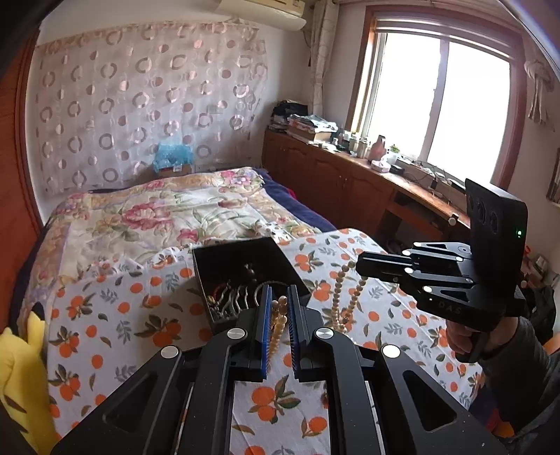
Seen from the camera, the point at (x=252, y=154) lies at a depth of 217.7 centimetres.
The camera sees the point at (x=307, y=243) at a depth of 44.3 centimetres.
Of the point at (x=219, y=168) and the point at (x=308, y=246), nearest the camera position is the point at (x=308, y=246).
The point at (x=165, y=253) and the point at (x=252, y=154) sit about 178.0 centimetres from each other.
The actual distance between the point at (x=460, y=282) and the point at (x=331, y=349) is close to 14.2 centimetres.
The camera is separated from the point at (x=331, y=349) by 7.1 centimetres.
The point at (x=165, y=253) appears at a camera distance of 67.4 centimetres.
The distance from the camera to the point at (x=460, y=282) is 12.8 centimetres.
